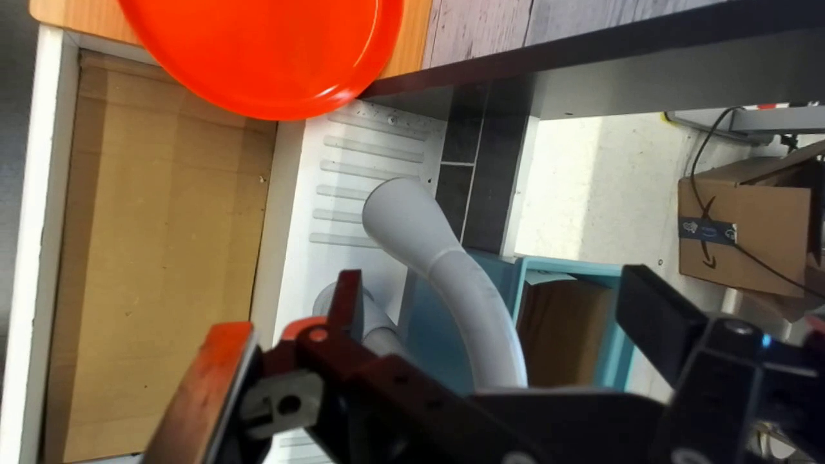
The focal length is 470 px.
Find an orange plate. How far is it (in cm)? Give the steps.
Location: (279, 58)
Endpoints: (156, 59), (388, 59)
Apparent size = 388 - 156 = 232 px
Physical size ≈ 14.8 cm
Depth = focal length × physical size / apparent size = 470 × 14.8 / 232 = 30.0 cm
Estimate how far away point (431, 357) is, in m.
0.319
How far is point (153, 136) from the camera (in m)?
0.377
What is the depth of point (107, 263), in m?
0.373
